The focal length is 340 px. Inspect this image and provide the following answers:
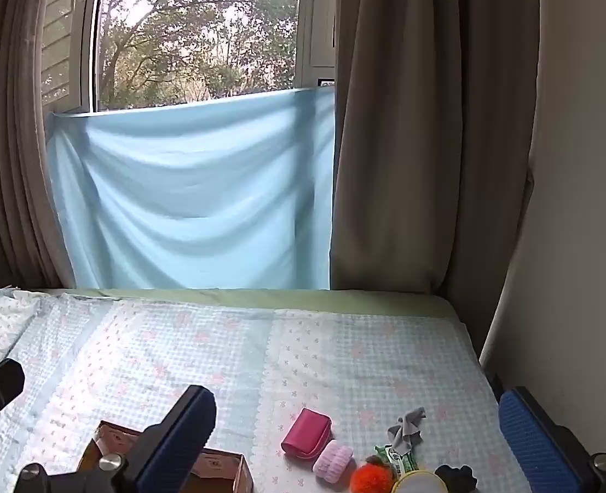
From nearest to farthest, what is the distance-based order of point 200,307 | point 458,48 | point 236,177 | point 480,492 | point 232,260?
1. point 480,492
2. point 458,48
3. point 200,307
4. point 236,177
5. point 232,260

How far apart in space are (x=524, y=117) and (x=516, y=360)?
712 mm

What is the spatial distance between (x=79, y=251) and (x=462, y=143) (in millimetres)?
1609

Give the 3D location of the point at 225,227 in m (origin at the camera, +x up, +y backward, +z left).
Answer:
(0.075, -1.264, 0.297)

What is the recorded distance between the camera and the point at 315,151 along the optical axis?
112.8cm

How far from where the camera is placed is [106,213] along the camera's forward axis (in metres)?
1.277

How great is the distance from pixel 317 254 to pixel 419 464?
2.872 ft

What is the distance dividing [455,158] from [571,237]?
0.385m

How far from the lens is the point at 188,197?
1225 millimetres

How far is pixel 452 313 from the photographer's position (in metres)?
0.953

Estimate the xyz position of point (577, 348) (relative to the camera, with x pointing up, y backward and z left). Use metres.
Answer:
(-0.207, -0.535, -0.603)

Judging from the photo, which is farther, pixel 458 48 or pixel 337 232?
pixel 337 232

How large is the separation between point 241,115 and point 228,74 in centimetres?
16.8

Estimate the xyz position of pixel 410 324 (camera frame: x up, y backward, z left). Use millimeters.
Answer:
(-218, -895, -301)

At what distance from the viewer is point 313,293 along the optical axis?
1.074 m

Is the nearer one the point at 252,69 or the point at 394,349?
the point at 394,349

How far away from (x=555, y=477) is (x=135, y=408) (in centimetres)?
83.6

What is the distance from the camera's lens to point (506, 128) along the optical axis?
768 mm

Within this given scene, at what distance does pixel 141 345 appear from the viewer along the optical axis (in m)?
0.868

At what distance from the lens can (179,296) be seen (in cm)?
107.3

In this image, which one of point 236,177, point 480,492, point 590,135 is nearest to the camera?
point 480,492

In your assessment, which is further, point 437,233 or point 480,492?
point 437,233

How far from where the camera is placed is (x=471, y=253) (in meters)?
0.942
